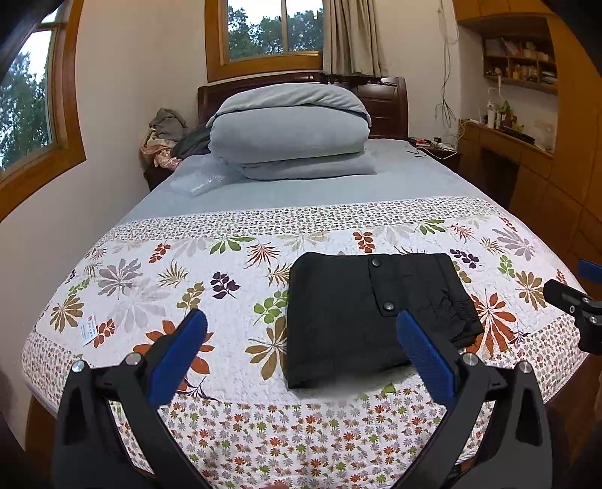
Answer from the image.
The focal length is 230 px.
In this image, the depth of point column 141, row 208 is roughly 34.5 in.
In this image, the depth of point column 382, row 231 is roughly 25.1 in.
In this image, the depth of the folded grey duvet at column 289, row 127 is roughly 34.2 in.
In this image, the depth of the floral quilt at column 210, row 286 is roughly 19.0 in.
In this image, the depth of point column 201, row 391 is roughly 10.8 in.
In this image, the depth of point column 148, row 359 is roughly 2.6 in.
